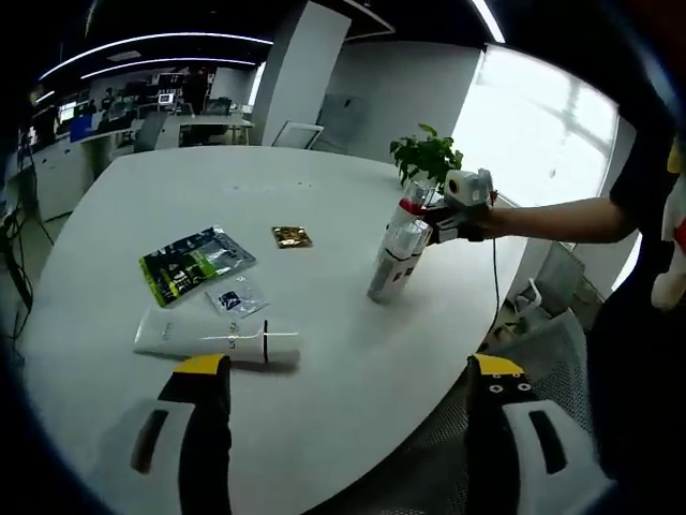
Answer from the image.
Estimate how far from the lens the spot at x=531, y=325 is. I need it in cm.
I'd estimate 114.8cm.

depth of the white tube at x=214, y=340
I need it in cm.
I'd say 17.9cm.

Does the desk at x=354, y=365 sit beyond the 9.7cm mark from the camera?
Yes.

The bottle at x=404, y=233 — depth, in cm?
I'd estimate 27.3cm.

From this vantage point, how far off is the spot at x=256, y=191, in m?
I'd estimate 0.529m.

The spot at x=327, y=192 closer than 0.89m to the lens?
Yes.

